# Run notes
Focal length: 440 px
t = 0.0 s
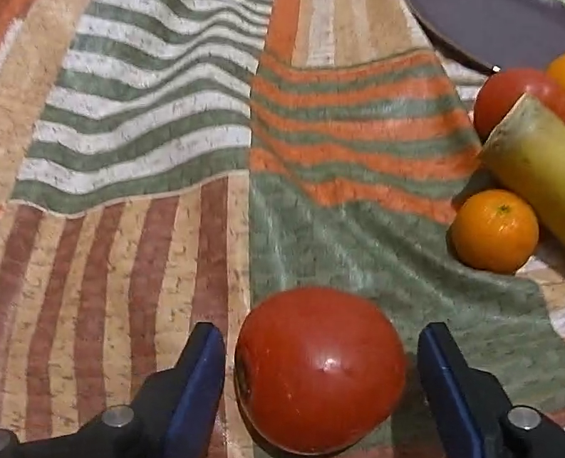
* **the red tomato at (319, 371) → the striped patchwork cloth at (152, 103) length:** 0.16 m.
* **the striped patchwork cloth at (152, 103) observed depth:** 0.20 m.
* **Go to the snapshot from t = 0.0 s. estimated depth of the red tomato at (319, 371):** 0.10 m.
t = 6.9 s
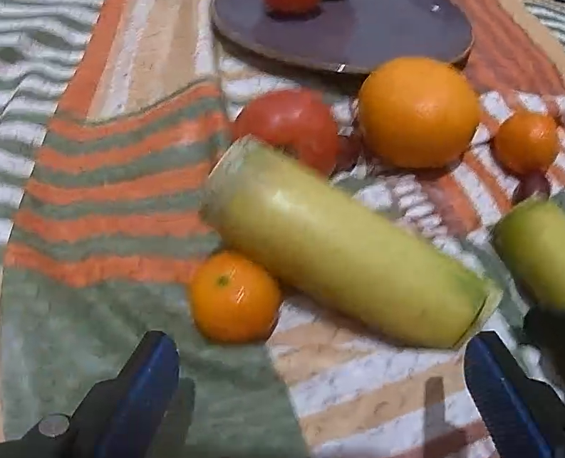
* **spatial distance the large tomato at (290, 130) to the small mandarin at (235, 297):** 0.07 m.
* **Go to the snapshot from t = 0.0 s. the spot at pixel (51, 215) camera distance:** 0.18 m.
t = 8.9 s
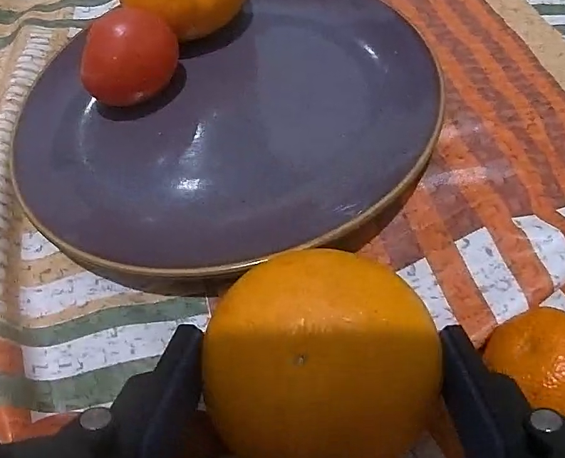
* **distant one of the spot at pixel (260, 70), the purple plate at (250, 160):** The spot at pixel (260, 70).
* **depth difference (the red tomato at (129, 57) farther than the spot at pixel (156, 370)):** 0.07 m.
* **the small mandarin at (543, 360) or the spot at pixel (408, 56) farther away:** The spot at pixel (408, 56).
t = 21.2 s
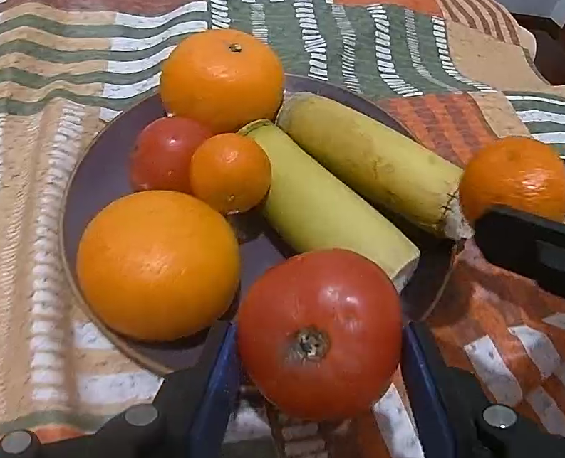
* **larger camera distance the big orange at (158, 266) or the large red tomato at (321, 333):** The big orange.
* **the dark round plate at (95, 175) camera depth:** 0.21 m.
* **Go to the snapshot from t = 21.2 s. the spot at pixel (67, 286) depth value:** 0.17 m.
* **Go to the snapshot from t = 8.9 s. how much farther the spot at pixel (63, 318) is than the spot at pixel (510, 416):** 0.07 m.
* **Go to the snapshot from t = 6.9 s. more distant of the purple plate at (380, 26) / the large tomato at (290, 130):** The purple plate.
